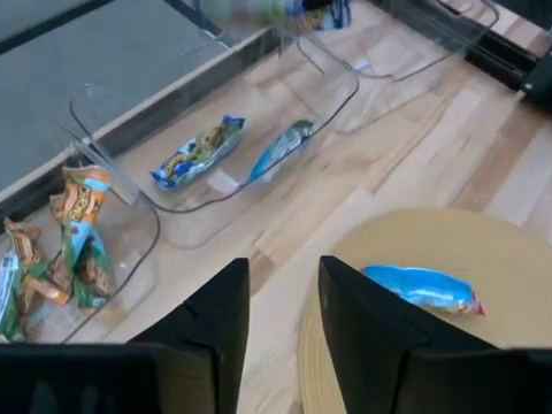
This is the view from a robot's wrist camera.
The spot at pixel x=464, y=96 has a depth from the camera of 0.567 meters.
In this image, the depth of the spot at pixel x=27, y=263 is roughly 0.329 meters.
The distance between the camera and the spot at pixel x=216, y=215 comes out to 0.406 meters.
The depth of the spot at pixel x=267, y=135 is 0.473 meters.
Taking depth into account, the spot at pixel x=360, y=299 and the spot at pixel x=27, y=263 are 0.355 meters apart.
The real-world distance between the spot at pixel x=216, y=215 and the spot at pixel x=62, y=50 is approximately 1.635 meters.
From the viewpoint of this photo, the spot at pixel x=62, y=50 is 1.589 meters away.
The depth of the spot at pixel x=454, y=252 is 0.431 meters.
